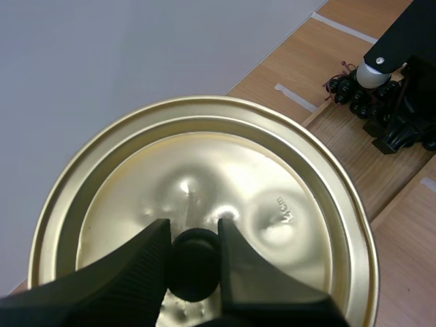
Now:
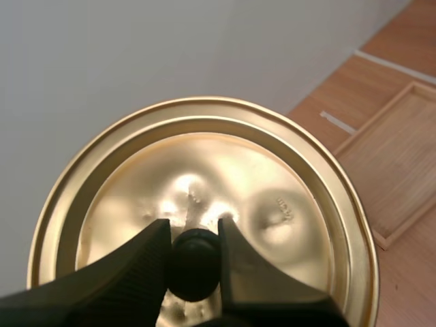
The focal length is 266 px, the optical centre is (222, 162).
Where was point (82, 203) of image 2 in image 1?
moved
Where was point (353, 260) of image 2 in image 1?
moved
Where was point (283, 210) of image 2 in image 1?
moved
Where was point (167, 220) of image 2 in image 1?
moved
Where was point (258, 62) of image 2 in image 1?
out of view
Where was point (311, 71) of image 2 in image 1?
out of view
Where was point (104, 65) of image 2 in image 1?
out of view
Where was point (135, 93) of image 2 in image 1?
out of view
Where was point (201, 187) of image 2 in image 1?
moved
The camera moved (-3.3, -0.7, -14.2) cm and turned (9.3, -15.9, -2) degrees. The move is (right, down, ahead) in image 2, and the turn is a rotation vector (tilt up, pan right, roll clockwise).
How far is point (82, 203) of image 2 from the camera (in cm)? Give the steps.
Match in image 1: it moved, so can't triangulate
Depth by eye ≈ 14.3 cm
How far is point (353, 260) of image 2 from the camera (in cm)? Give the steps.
Match in image 1: it moved, so can't triangulate
Depth by eye ≈ 12.4 cm
